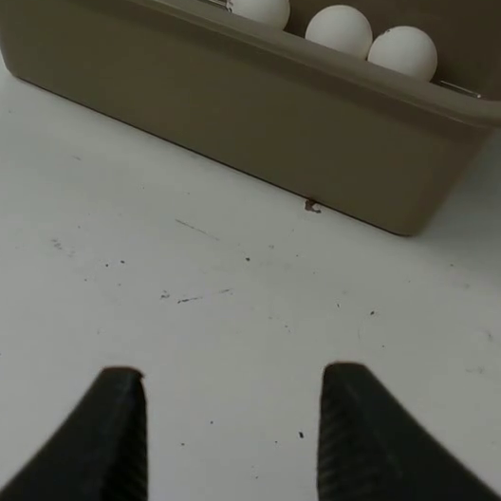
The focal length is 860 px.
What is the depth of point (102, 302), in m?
0.354
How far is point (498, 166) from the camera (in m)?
0.485
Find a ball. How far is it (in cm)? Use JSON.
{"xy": [402, 49], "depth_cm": 49.2}
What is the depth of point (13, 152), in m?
0.429
